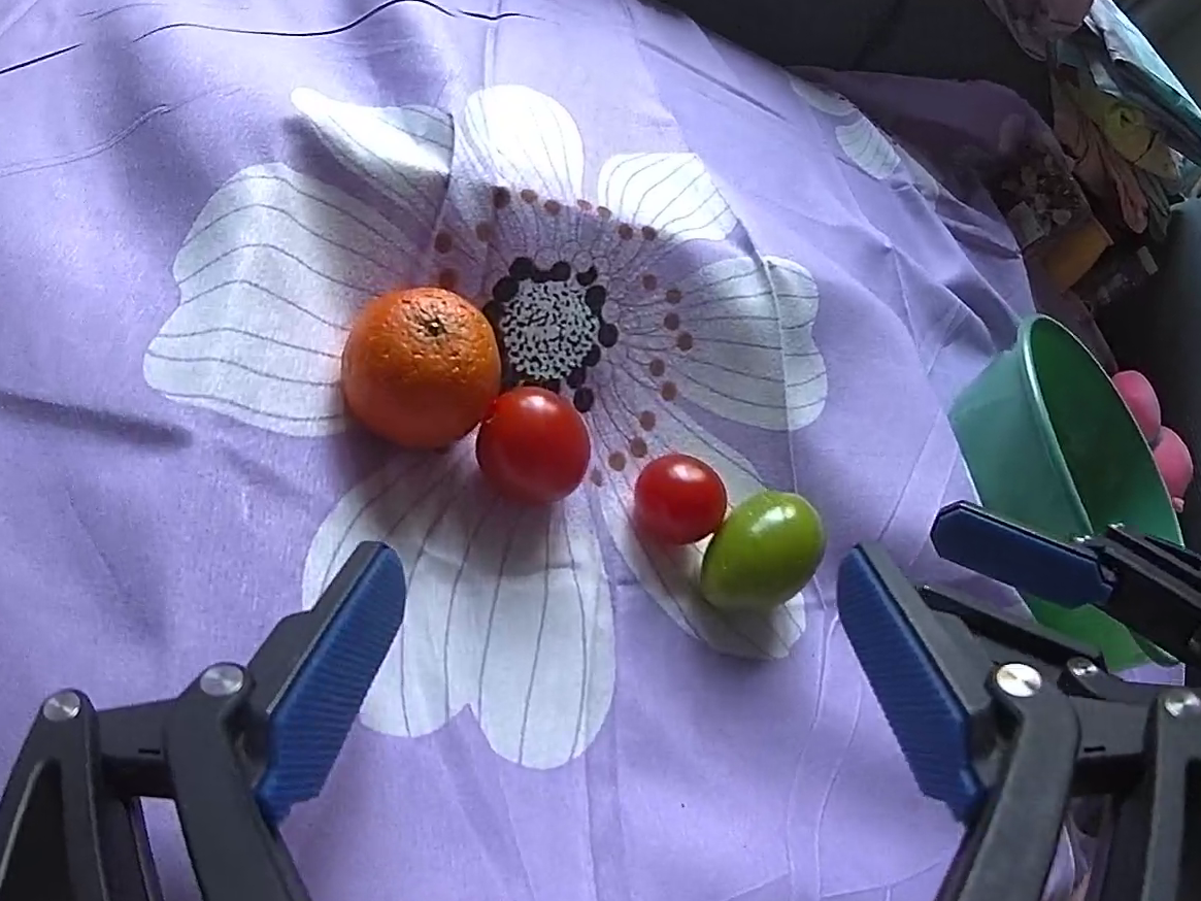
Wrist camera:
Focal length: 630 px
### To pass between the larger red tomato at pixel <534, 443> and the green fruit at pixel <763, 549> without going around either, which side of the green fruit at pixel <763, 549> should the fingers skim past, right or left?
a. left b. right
a.

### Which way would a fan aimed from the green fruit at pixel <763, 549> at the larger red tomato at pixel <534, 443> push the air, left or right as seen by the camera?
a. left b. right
a.

